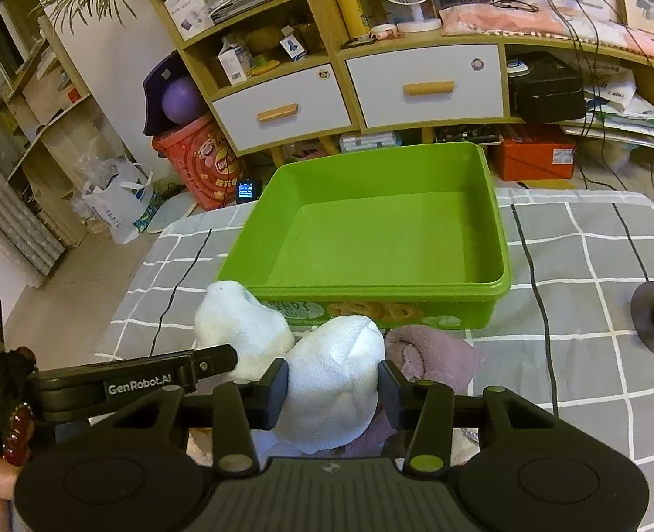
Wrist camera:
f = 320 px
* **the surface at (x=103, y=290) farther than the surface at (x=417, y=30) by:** 51.2 cm
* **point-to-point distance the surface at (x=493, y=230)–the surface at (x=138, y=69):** 145.1 cm
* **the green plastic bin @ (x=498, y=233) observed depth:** 22.5 cm
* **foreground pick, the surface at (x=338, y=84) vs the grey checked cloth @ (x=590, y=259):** the grey checked cloth @ (x=590, y=259)
